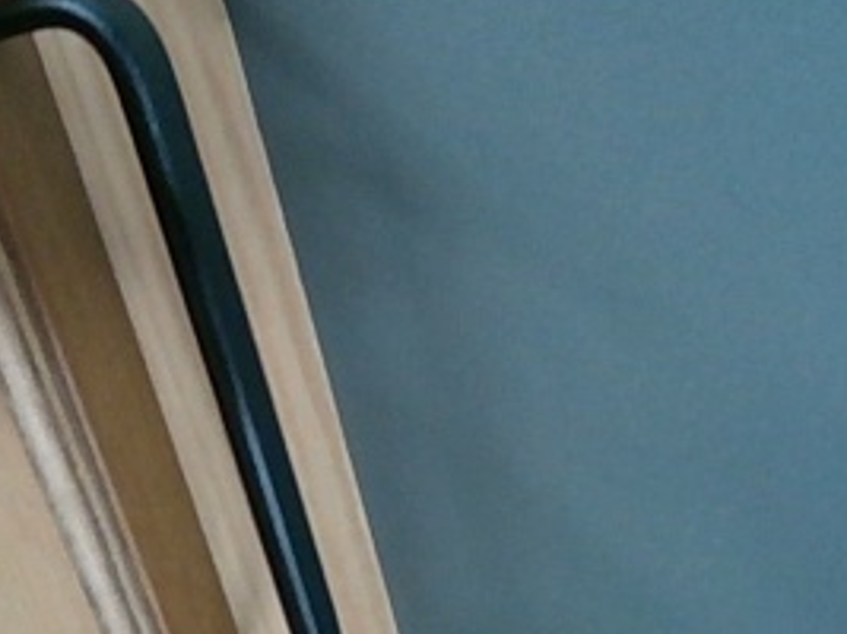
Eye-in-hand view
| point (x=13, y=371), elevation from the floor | 161 mm |
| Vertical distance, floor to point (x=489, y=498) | 0 mm |
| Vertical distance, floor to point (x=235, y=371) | 135 mm |
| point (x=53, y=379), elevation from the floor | 150 mm |
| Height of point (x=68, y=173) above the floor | 121 mm |
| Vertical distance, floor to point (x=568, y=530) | 0 mm |
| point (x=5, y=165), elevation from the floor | 140 mm |
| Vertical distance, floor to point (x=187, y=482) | 120 mm |
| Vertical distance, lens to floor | 335 mm |
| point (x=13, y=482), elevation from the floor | 174 mm |
